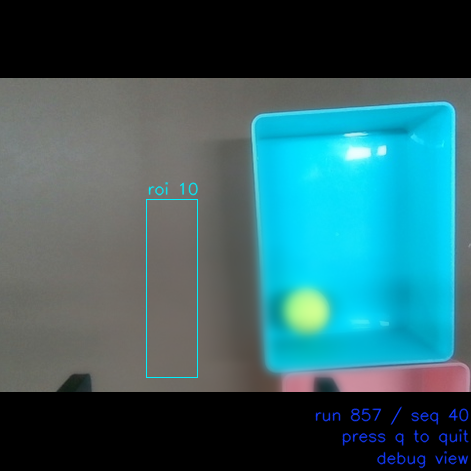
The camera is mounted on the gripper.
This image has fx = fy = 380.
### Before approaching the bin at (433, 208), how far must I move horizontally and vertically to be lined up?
Approximately 11.0 inches right and 2.9 inches up.

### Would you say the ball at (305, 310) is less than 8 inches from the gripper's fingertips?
No.

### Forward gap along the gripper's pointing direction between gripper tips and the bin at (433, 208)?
Estimated 13.3 inches.

